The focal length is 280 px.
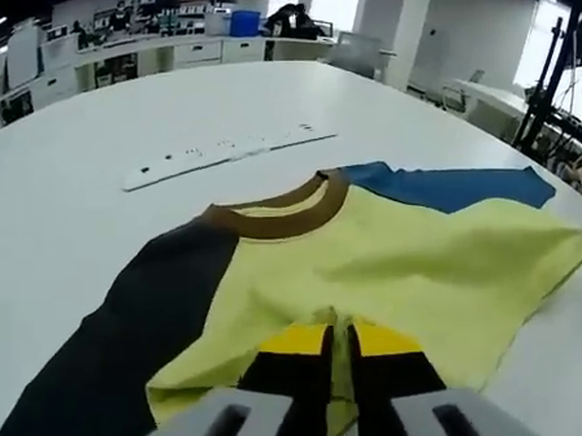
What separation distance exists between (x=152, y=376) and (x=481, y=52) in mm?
4924

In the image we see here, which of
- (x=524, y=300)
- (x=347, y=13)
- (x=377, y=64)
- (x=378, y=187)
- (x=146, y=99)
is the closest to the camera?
(x=524, y=300)

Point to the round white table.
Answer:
[38, 217]

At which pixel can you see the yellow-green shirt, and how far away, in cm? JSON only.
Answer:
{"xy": [416, 267], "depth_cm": 17.2}

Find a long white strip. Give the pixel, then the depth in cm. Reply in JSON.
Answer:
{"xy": [229, 155], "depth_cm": 30.2}

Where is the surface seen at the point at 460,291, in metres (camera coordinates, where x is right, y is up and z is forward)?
(0.116, -0.053, 0.159)

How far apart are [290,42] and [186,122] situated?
2329 millimetres

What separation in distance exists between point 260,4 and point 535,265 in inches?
280.09

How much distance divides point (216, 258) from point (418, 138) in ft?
1.26

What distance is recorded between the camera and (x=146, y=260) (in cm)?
17.1

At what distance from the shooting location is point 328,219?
21.9 centimetres

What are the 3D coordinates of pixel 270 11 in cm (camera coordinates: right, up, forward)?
(-71.4, 487.2, 515.6)

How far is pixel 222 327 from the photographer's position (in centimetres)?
14.4

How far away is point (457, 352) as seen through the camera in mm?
121

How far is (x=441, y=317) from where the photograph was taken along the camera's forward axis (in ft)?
0.46

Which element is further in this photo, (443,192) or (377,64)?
(377,64)

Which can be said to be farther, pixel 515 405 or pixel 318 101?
pixel 318 101

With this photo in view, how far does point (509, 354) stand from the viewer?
12.7 centimetres

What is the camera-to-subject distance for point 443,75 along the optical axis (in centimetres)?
360.8

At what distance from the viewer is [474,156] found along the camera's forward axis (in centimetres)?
38.7
